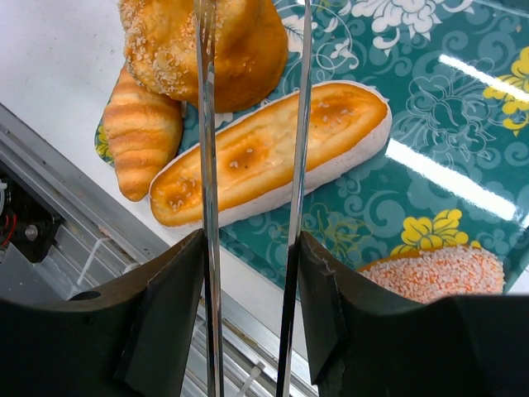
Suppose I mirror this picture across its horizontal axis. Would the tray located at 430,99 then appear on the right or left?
right
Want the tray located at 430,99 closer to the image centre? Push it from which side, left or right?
right
